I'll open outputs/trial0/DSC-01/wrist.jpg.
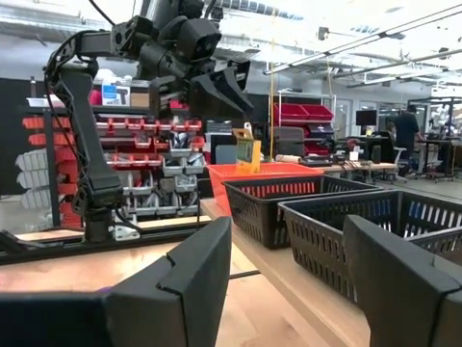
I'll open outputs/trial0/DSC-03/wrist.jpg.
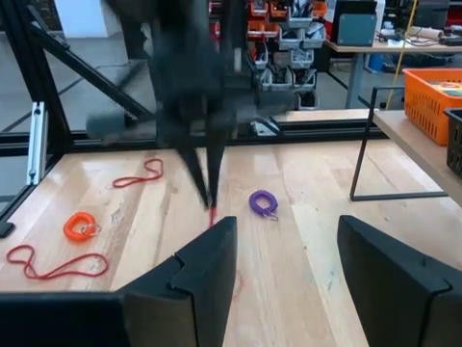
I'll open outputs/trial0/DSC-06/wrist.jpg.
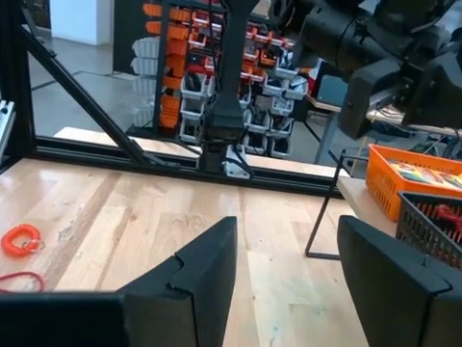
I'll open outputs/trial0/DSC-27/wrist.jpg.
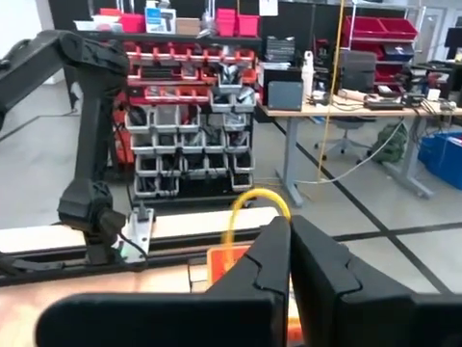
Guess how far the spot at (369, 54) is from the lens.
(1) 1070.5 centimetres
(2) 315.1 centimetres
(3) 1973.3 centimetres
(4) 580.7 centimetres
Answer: 2
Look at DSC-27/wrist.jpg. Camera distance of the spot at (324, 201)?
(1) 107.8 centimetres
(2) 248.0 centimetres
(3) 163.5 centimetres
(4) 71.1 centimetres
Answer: 2
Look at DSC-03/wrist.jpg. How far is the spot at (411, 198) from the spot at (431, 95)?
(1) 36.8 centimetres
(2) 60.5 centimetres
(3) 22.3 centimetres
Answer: 3
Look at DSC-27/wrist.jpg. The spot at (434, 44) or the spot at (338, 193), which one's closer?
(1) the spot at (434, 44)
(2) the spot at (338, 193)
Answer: 2
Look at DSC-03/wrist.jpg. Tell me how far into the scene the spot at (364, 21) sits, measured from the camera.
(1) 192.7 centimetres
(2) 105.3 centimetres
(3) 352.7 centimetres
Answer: 1
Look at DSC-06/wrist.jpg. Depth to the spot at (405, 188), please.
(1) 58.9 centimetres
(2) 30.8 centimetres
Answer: 2
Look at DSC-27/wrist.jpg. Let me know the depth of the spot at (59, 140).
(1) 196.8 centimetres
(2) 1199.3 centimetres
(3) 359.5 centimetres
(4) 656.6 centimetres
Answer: 3
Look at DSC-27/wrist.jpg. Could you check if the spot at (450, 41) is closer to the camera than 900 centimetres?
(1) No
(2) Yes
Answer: 2
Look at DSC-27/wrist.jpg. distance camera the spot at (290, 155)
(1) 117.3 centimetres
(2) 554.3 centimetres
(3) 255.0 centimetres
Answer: 3
